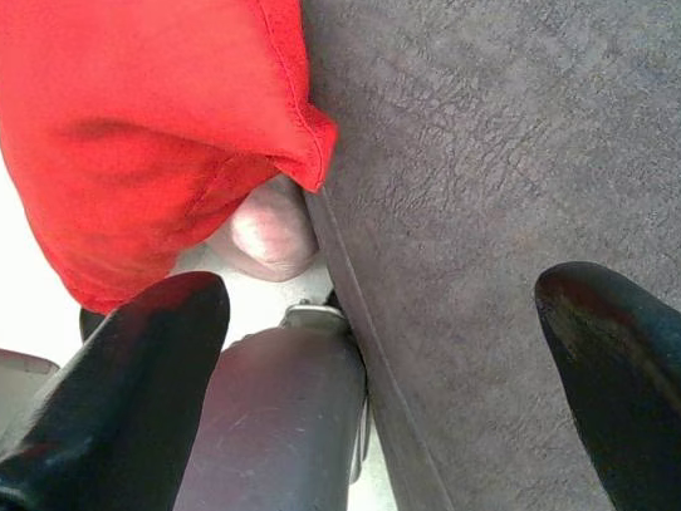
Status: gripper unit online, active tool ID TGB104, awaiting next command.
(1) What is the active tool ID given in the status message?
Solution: The active tool ID is TGB104.
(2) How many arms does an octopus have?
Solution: An octopus has eight arms.
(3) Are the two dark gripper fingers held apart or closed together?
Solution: The two gripper fingers are held apart.
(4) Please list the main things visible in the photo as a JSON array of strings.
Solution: ["red fabric item", "textured grey surface", "grey rounded object", "pale floor", "two dark gripper fingers"]
(5) Compute the norm of the vector from the surface at [415, 496] to the surface at [401, 284]. I need it in inches. Format: JSON
Solution: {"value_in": 4.2}
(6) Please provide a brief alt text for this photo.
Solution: Gripper view of red fabric beside a grey padded surface
